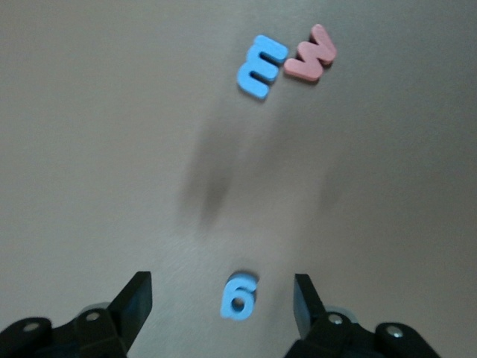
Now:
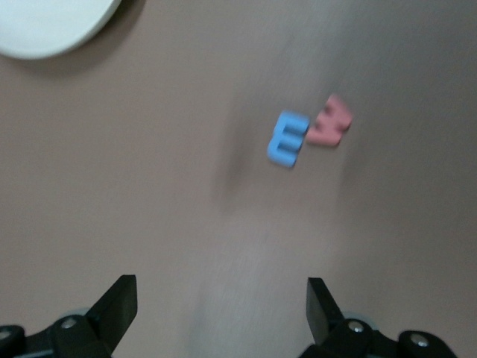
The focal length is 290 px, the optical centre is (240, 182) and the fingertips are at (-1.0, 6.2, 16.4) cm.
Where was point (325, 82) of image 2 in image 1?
[310, 10]
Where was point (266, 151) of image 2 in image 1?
[236, 77]
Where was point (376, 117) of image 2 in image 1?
[362, 57]
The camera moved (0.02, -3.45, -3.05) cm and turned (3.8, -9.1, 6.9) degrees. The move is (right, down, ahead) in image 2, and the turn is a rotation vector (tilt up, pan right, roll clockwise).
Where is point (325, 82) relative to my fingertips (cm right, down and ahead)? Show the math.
In image 1: (310, 10)
Lens distortion: small
With the camera's turn undone = (310, 10) rotated by (-3.8, 9.1, -6.9) degrees = (337, 18)
Disparity in y = 18 - 82 = -64 px
Pixels from centre = 18 - 182 = -164 px
Depth = (focal length * move down - pixels from centre * move ahead) / disparity = (290 * (-3.45) - (-164) * (-3.05)) / (-64) = (-1000.5 - 500.2) / (-64) = -1500.7 / (-64) = 23.4 cm
Right of the camera = (x - centre x) * depth / focal length = (325 - 240) * 23.4 / 290 = 6.9 cm
Down from the camera = (y - centre y) * depth / focal length = (82 - 182) * 23.4 / 290 = -8.1 cm
From the fingertips = (right, down, depth) - fingertips = (6.9, -8.1, 23.4) - (-1.0, 6.2, 16.4) = (7.9, -14.3, 7.0) cm
Is that point where the fingertips would close? no
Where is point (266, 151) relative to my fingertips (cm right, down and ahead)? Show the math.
In image 1: (236, 77)
Lens distortion: small
With the camera's turn undone = (236, 77) rotated by (-3.8, 9.1, -6.9) degrees = (271, 96)
Disparity in y = 96 - 151 = -55 px
Pixels from centre = 96 - 182 = -86 px
Depth = (focal length * move down - pixels from centre * move ahead) / disparity = (290 * (-3.45) - (-86) * (-3.05)) / (-55) = (-1000.5 - 262.3) / (-55) = -1262.8 / (-55) = 23.0 cm
Right of the camera = (x - centre x) * depth / focal length = (266 - 240) * 23.0 / 290 = 2.1 cm
Down from the camera = (y - centre y) * depth / focal length = (151 - 182) * 23.0 / 290 = -2.5 cm
From the fingertips = (right, down, depth) - fingertips = (2.1, -2.5, 23.0) - (-1.0, 6.2, 16.4) = (3.1, -8.7, 6.6) cm
Is that point where the fingertips would close? no
